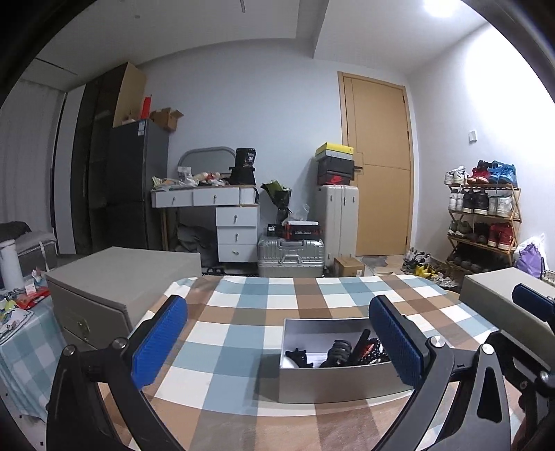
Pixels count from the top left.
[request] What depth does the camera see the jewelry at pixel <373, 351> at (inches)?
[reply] About 8.6 inches.
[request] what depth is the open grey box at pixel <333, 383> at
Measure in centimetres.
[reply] About 17.8 centimetres.
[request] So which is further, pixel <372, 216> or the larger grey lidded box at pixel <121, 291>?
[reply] Pixel <372, 216>.
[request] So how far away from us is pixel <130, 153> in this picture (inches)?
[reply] About 58.9 inches.
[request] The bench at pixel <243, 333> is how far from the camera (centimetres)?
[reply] About 32.9 centimetres.
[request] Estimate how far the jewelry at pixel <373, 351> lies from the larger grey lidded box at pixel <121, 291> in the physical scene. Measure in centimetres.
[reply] About 44.8 centimetres.
